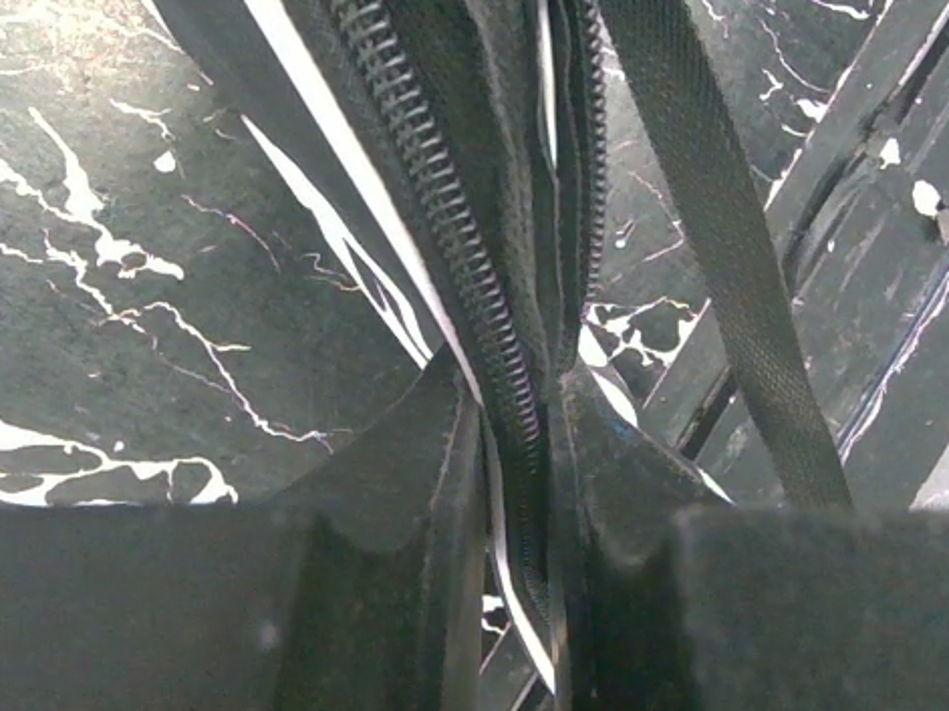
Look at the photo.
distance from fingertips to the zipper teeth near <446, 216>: 7 centimetres.
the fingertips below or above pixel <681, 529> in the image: Above.
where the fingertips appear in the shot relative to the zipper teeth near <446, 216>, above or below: Below.
